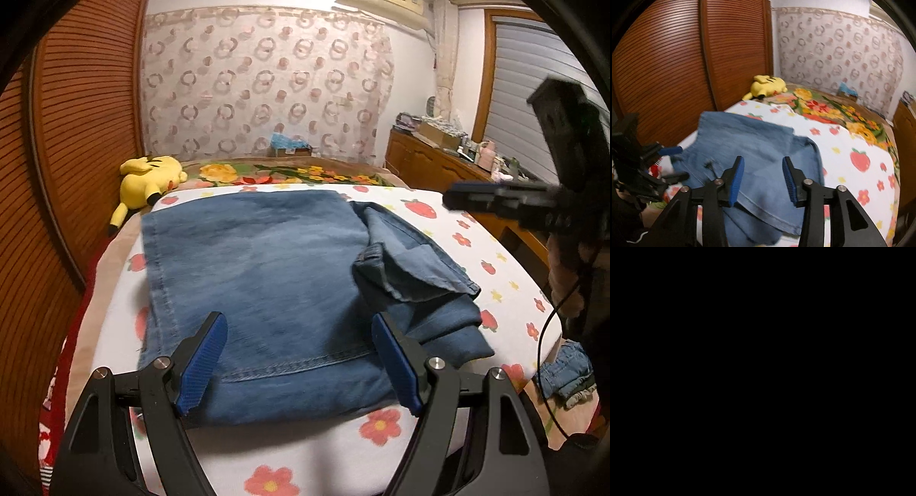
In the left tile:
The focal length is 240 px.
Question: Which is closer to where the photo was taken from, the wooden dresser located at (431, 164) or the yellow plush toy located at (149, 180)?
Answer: the yellow plush toy

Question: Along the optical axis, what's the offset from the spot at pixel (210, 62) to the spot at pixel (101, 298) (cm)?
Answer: approximately -81.7 cm

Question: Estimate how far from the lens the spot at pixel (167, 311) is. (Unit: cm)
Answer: approximately 15.0 cm

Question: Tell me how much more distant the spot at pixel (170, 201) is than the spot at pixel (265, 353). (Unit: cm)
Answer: approximately 20.0 cm

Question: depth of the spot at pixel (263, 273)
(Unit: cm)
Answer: approximately 19.1 cm

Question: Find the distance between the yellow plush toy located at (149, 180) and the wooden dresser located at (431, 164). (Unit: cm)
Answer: approximately 179.3 cm

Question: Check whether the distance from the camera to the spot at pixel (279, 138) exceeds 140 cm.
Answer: yes

